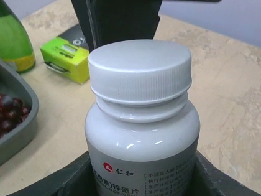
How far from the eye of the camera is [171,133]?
0.294 ft

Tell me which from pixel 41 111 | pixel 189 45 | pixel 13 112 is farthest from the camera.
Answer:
pixel 189 45

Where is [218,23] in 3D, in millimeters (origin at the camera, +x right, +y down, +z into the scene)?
(254, -213, 687)

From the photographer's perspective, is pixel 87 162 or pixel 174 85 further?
pixel 87 162

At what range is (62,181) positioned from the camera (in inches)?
3.78

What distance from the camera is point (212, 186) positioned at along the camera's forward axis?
85 millimetres

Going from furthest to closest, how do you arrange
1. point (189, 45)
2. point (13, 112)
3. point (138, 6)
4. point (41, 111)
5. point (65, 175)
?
point (189, 45)
point (41, 111)
point (13, 112)
point (138, 6)
point (65, 175)

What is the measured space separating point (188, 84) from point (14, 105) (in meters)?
0.380

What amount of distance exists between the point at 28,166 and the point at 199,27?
54.3cm

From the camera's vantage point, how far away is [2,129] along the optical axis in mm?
384

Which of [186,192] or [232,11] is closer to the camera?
[186,192]

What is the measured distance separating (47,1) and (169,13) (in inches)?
13.99

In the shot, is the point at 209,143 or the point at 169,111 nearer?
the point at 169,111

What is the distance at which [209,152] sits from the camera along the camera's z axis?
401mm

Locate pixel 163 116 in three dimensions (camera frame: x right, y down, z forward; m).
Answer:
(0.012, 0.007, 0.086)

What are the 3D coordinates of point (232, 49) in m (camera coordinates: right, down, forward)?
(0.262, -0.125, 0.603)

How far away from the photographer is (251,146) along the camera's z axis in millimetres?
407

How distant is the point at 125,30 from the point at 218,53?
1.704 ft

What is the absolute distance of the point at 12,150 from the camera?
1.269ft

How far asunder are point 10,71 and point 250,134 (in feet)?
1.463

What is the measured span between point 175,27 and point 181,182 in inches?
24.41

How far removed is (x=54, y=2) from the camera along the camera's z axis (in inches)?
29.46

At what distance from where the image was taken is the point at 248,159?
39.0 cm
